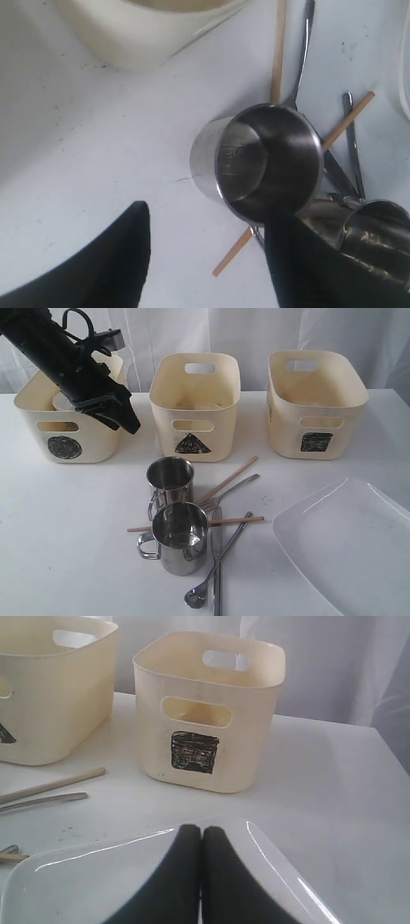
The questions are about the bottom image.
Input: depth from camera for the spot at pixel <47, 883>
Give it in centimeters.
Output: 35.0
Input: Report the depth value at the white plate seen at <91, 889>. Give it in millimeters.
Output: 349
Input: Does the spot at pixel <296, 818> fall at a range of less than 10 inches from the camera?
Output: no
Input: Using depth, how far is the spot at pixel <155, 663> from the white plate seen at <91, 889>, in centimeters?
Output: 30.2
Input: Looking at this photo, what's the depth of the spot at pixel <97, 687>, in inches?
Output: 21.8
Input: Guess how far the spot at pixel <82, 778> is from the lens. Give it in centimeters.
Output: 49.6
